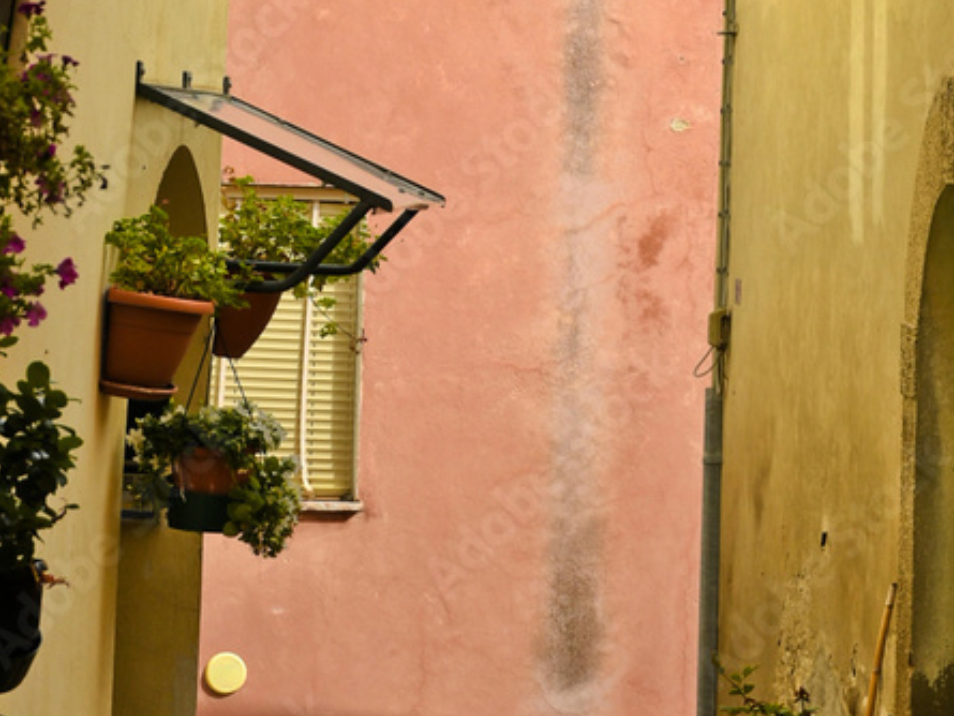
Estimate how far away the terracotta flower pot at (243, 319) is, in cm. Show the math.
Endpoints: (261, 289), (223, 358)
Actual span ≈ 26.6 cm
Apparent span = √((261 - 223)² + (358 - 289)²) = 79 px
Focal length ≈ 2510 px
Distance = focal length · actual span / apparent span = 2510 · 26.6 / 79 = 845.1 cm
